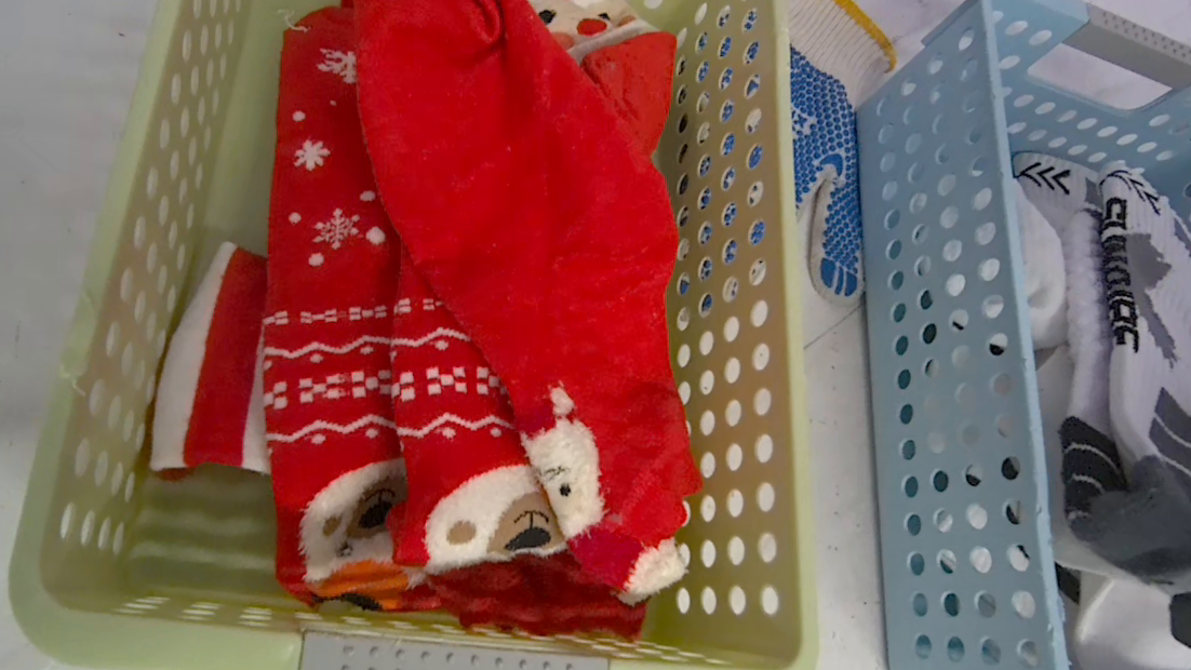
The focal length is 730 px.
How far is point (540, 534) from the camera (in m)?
0.222
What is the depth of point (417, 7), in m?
0.213
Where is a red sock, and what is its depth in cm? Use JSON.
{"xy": [520, 186], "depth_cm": 23.9}
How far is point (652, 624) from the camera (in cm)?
27.6
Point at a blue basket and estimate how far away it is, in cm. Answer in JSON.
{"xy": [974, 608], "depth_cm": 26.8}
